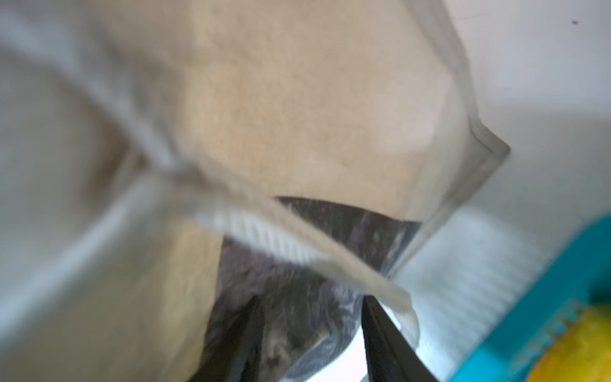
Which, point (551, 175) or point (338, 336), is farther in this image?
point (551, 175)

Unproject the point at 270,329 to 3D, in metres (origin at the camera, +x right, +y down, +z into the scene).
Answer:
(-0.019, 0.061, 0.096)

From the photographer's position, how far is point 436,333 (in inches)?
8.27

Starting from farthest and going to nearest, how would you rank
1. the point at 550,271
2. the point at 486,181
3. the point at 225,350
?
the point at 486,181
the point at 550,271
the point at 225,350

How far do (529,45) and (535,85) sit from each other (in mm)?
49

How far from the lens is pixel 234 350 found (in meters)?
0.06

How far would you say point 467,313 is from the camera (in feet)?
0.66

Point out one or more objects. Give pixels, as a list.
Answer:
- strap handle (264, 231)

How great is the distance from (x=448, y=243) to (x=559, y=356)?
3.89 inches

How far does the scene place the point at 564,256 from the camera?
10.5 cm

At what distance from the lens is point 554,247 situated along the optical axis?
0.18 m

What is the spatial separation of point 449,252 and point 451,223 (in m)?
0.03

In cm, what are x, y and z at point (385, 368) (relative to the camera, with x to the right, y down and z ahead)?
(2.3, 5.4, 6.8)

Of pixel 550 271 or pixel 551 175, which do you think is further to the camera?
pixel 551 175

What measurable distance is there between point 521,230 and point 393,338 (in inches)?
8.09

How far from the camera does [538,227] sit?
0.19 meters

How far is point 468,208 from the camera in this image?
222 millimetres

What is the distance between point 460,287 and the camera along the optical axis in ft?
0.69
